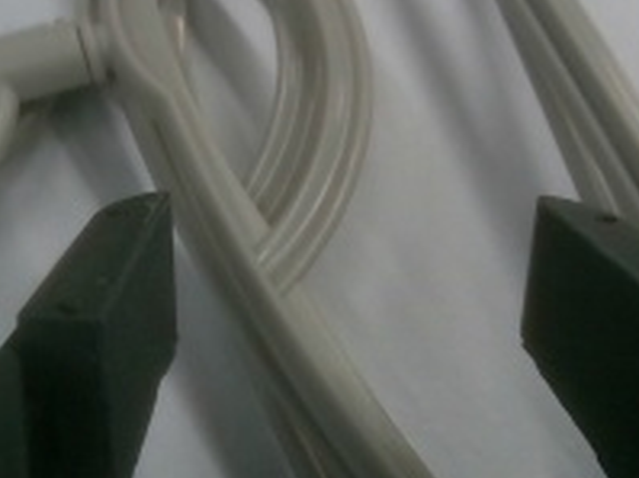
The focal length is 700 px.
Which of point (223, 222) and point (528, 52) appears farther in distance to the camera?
point (528, 52)

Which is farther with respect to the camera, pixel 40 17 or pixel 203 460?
pixel 40 17

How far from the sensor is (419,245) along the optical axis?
0.171 metres

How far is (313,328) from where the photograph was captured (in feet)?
0.411

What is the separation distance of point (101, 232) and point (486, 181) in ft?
0.395

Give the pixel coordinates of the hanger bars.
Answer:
[252,133]

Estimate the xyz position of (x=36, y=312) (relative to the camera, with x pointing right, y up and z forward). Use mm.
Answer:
(-28, -7, 68)

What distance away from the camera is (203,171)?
13.1 centimetres

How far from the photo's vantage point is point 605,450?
8.6 cm

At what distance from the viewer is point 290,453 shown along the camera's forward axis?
0.446ft

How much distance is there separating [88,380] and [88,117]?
0.368ft

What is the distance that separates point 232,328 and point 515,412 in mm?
68

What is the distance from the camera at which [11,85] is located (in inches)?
5.69

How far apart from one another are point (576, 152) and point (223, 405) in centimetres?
11.5

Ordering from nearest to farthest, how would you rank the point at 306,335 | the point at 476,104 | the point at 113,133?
1. the point at 306,335
2. the point at 113,133
3. the point at 476,104

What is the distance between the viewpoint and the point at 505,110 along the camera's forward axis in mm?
194

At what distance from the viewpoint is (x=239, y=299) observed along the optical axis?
12.7cm

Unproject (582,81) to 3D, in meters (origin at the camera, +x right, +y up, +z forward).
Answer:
(0.073, 0.044, 0.195)
